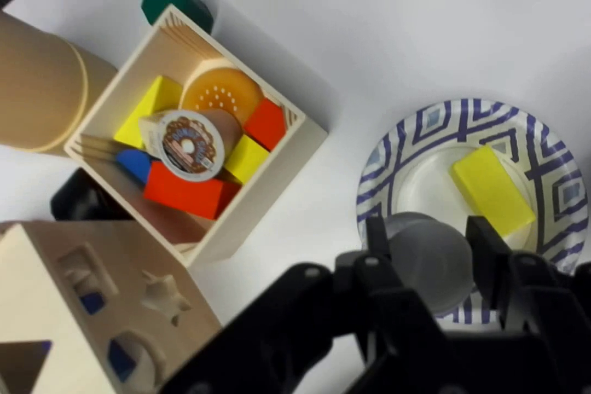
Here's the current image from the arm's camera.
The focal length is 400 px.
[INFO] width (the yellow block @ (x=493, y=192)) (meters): 0.03
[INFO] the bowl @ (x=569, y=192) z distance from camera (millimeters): 259
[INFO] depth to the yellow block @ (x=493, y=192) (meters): 0.27
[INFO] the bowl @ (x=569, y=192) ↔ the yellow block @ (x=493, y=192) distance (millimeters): 47
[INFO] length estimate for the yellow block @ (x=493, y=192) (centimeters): 6
